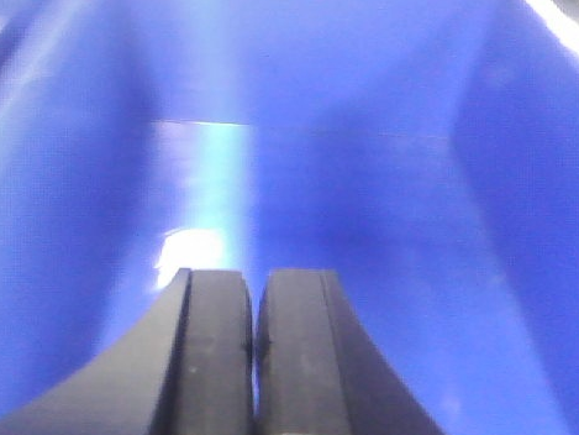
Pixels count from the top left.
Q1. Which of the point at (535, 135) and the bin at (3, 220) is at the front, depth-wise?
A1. the bin at (3, 220)

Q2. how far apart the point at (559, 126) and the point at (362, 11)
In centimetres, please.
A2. 18.6 cm

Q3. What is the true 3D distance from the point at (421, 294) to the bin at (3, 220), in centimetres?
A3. 28.9 cm

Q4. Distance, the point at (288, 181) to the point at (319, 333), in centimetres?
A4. 42.1 cm

